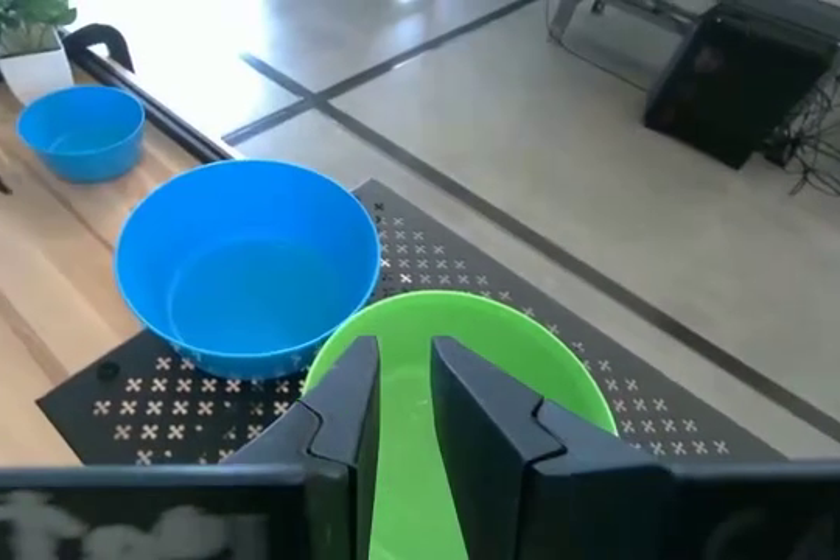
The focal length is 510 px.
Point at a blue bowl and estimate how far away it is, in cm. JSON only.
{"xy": [252, 263], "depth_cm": 27.9}
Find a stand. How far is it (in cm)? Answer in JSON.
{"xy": [651, 395], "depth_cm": 26.2}
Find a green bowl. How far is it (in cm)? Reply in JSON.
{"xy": [406, 413], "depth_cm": 23.2}
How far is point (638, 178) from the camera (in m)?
2.08
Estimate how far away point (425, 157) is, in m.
2.00
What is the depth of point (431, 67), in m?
2.43
